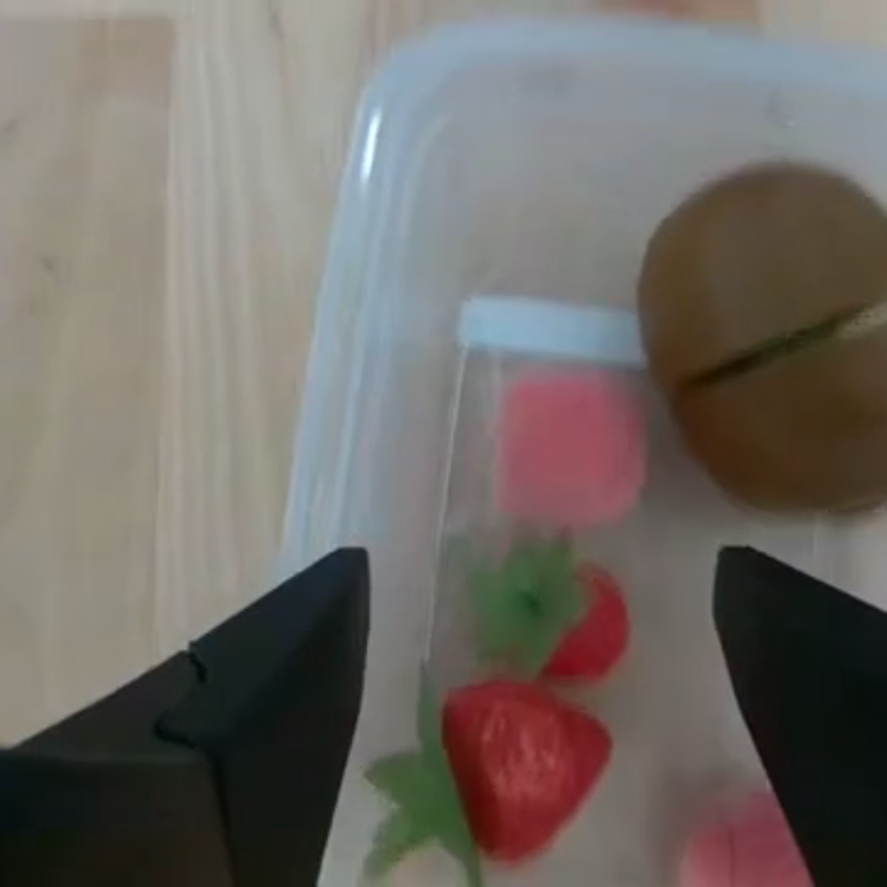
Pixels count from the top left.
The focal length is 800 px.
Query: Tell me the distance from the viewpoint to the green spiky plant seen at 528,592. Answer in cm. Just the number.
Result: 15.7
Query: I want to know the distance between the gripper fingertips and the red strawberry seen at 528,747. Answer in cm. Just the number.
Result: 4.8
Query: State the up/down offset of the green spiky plant seen at 528,592 from the gripper's pointing line in the gripper's frame. Answer in cm. Just the number. Use signs: + is up.
Result: -2.5
